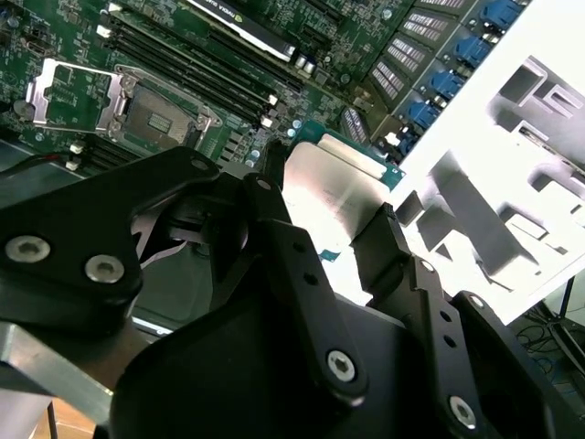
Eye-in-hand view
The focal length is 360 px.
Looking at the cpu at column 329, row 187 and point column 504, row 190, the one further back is point column 504, row 190.
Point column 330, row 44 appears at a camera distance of 29.7 cm.
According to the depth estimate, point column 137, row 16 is 28.1 cm from the camera.
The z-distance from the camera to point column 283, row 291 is 7.6 cm.
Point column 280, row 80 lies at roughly 31.0 cm from the camera.
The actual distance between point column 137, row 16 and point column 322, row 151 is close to 23.0 cm.
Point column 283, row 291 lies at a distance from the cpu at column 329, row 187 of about 7.9 cm.
